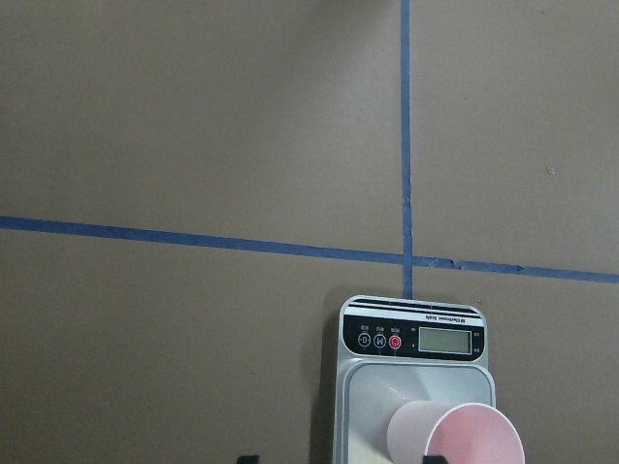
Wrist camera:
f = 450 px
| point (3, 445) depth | 33.4 centimetres |
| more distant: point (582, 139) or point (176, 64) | point (582, 139) |
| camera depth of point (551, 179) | 51.0 centimetres |
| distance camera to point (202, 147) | 41.6 centimetres |
